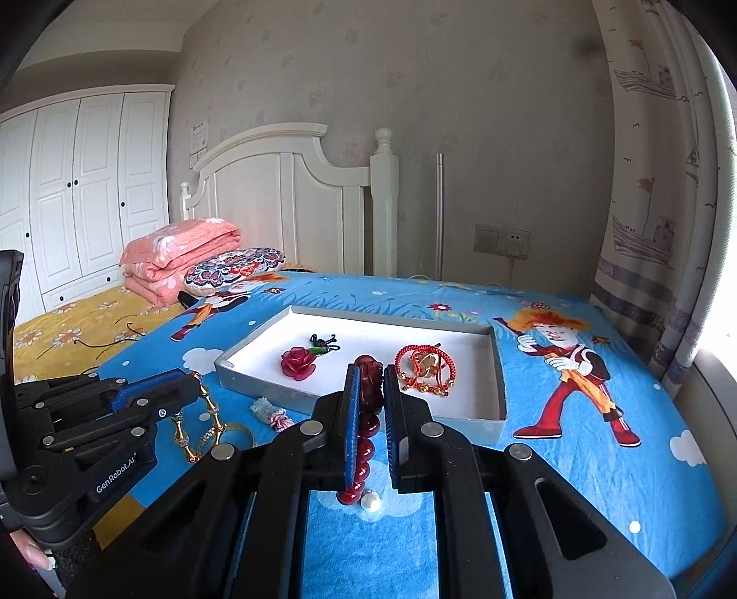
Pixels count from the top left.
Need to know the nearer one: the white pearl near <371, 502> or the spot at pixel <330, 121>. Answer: white pearl near <371, 502>
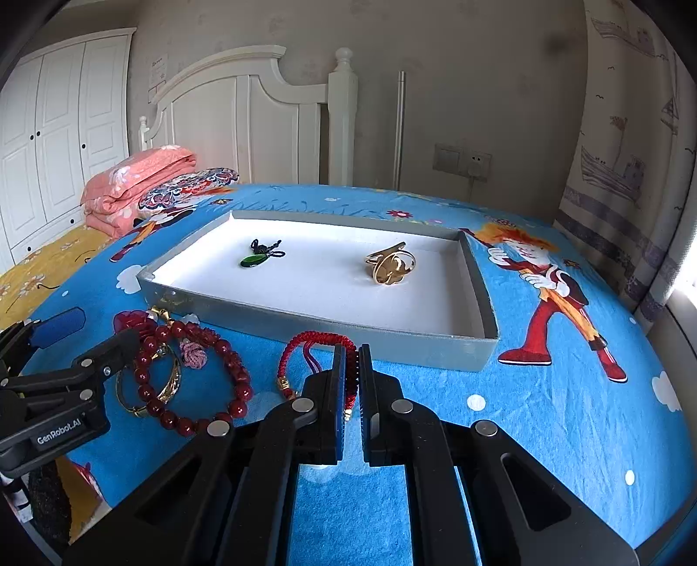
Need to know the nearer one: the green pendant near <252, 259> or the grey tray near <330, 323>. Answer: grey tray
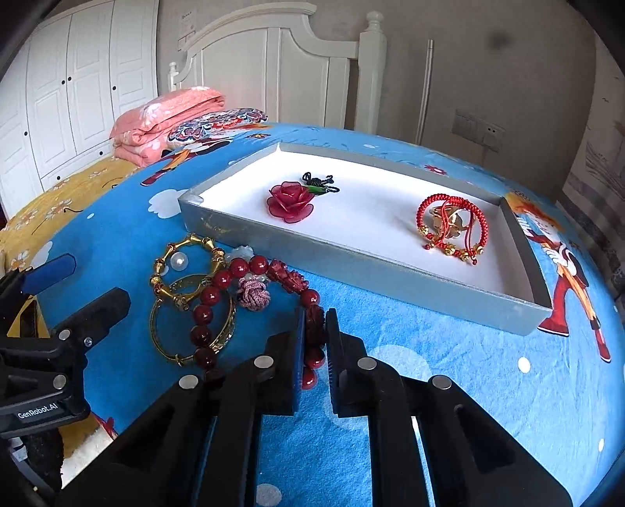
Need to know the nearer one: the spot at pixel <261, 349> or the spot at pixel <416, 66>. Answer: spot at pixel <261, 349>
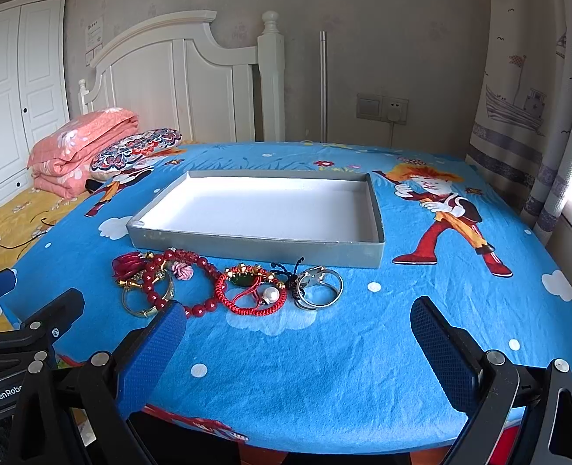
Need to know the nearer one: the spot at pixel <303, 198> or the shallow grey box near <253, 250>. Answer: shallow grey box near <253, 250>
